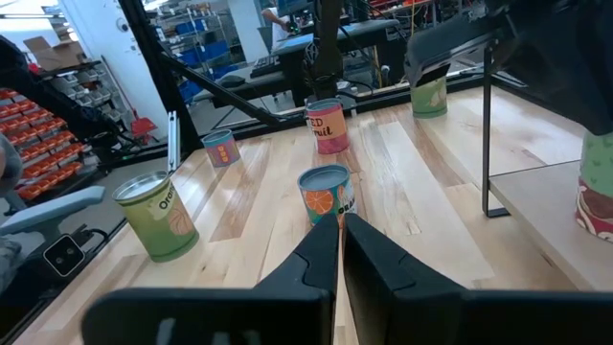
| Euclidean distance to the black shelf leg at (486, 134) from fingertips | 9 inches |
| the orange-labelled can at (326, 197) forward distance from tips along the gripper's pointing direction | 9 inches |
